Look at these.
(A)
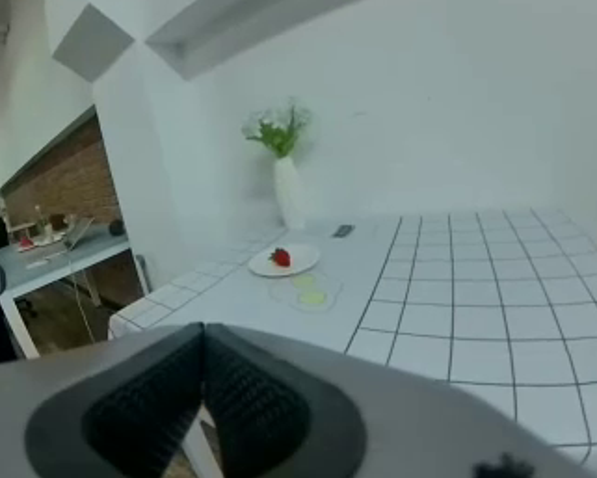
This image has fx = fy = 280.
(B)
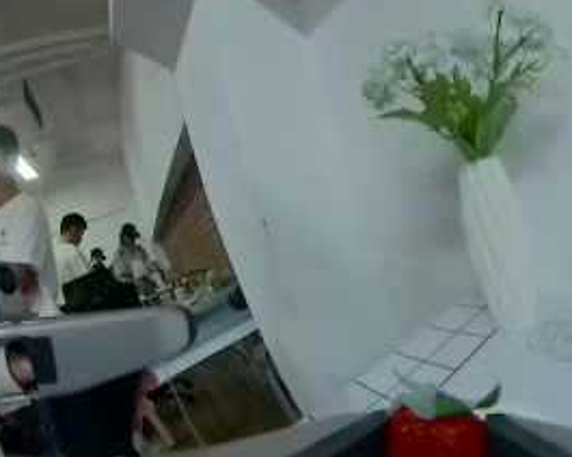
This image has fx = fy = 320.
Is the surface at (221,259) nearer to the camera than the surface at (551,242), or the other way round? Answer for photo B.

surface at (551,242)

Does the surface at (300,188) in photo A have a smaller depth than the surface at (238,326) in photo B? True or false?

True

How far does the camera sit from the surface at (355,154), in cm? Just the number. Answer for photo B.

58.3

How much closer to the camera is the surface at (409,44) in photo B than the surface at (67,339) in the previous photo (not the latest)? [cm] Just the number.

111.1

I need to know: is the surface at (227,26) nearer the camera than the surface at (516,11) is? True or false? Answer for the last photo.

False

